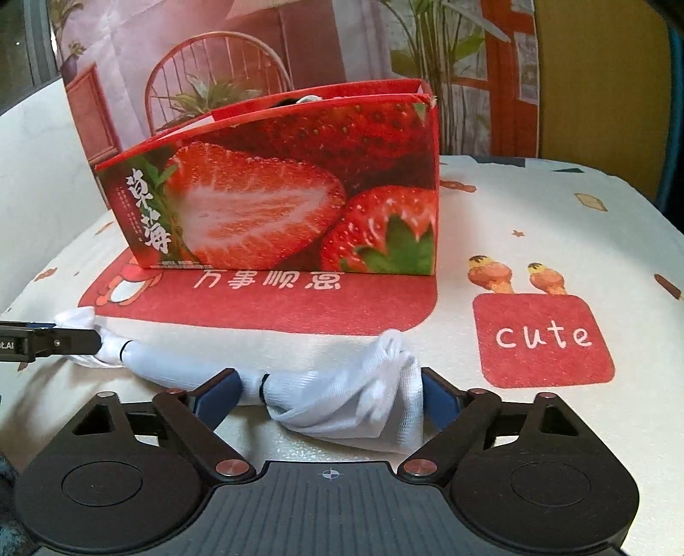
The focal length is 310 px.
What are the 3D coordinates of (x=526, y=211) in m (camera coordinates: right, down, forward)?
(0.215, -0.093, 0.287)

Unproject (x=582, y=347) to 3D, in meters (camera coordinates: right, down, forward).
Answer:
(0.162, 0.031, 0.153)

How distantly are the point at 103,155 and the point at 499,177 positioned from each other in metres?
1.051

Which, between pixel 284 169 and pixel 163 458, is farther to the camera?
pixel 284 169

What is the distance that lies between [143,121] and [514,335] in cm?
92.9

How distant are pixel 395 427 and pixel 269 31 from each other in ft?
2.352

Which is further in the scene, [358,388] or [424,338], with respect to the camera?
[424,338]

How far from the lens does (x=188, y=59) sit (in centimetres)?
53.9

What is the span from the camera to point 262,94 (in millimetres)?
587

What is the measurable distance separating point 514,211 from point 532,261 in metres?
0.094

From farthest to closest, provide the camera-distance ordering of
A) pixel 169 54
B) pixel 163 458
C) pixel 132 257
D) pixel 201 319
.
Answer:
pixel 169 54 → pixel 132 257 → pixel 201 319 → pixel 163 458

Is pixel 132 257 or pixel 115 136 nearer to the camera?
pixel 132 257

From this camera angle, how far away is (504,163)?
414 mm

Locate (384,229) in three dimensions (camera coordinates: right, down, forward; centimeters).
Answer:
(4.0, -4.7, 21.5)

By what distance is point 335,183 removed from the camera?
0.201 m

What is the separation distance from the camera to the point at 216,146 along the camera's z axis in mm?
201

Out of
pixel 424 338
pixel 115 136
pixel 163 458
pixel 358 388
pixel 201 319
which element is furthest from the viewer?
pixel 115 136

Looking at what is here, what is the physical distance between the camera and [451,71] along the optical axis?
467mm

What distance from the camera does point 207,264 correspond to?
288 millimetres

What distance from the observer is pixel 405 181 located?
0.187 metres

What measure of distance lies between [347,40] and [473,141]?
1.060ft

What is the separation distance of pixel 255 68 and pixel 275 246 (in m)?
0.551

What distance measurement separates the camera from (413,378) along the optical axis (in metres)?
0.122
